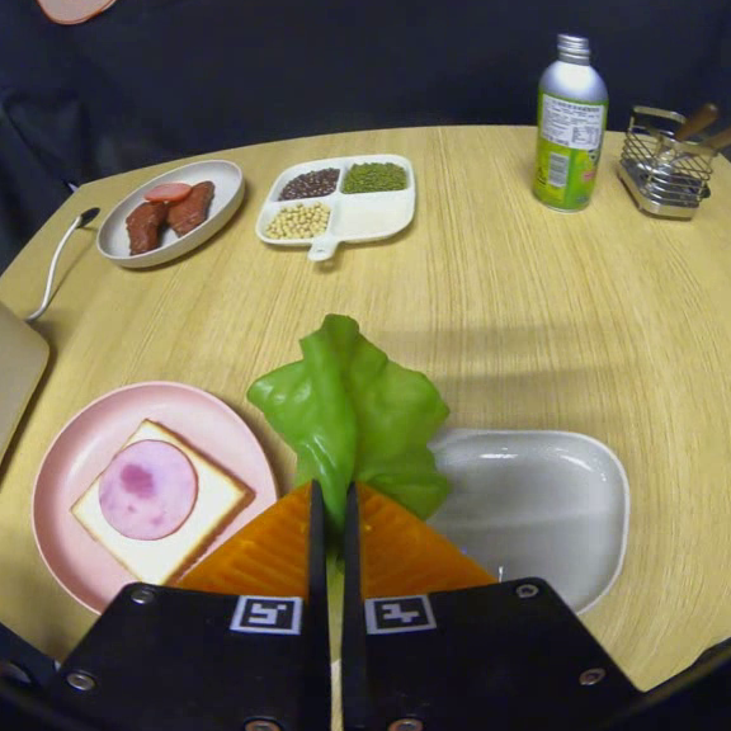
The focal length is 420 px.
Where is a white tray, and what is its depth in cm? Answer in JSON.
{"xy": [372, 216], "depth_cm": 38.5}
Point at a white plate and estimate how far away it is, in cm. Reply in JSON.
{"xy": [220, 171], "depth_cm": 52.2}
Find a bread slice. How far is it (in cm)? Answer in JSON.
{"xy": [158, 559], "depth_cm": 19.4}
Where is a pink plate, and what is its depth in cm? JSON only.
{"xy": [180, 406], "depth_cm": 27.3}
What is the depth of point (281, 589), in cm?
7.6
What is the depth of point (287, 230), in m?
0.400
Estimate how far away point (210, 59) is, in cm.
58.5
